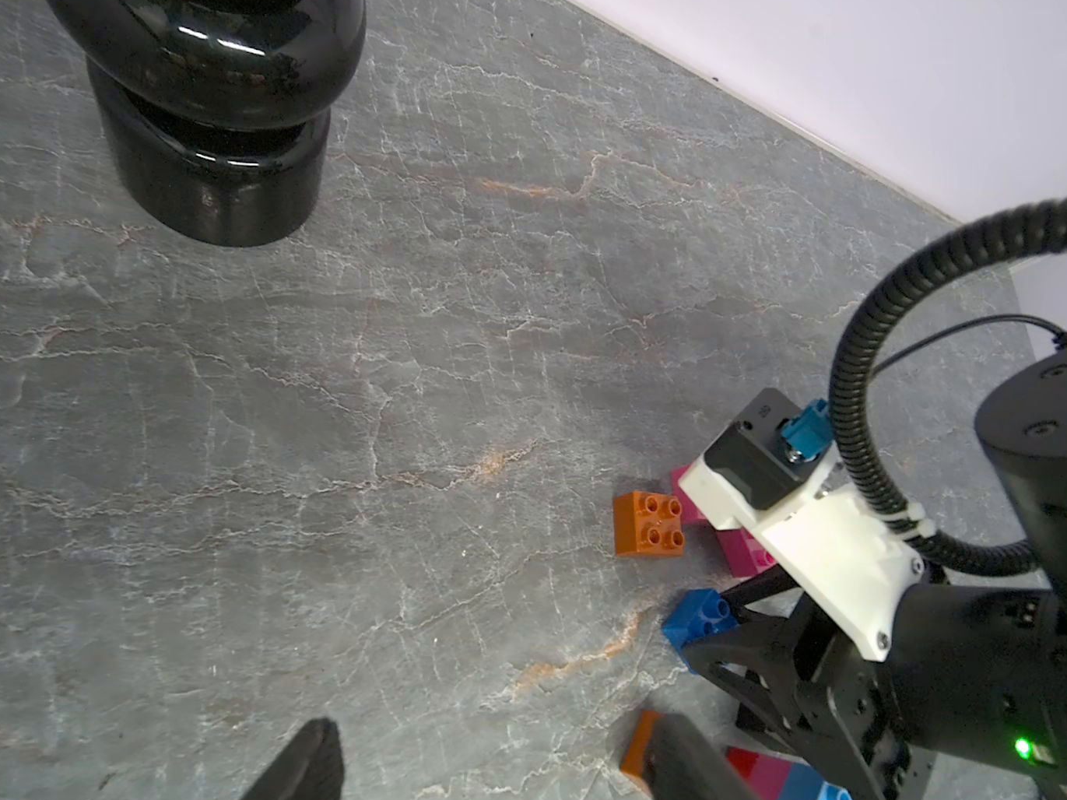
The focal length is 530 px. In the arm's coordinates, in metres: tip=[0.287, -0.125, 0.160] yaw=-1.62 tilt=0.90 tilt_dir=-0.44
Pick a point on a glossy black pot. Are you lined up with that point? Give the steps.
Glossy black pot: at (223, 71)
Going straight down, the gripper lands at: (337, 689)
Error right in the image: about -0.069 m
Error up in the image: about 0.184 m
Image right, in the arm's axes = (cos(yaw), sin(yaw)) = (cos(-1.62), sin(-1.62)) = (-0.049, -0.999)
Image up, in the arm's axes = (-sin(yaw), cos(yaw)) = (0.999, -0.049)
Move = error right * image right + error up * image up = -0.069 * (-0.049, -0.999) + 0.184 * (0.999, -0.049) = (0.187, 0.060) m
New position = tip + move = (0.287, -0.125) + (0.187, 0.060) = (0.474, -0.065) m
Distance to move = sqrt(0.187^2 + 0.060^2) = 0.196 m
Lined up (within 0.02 m)? 0.196 >= 0.02, so no
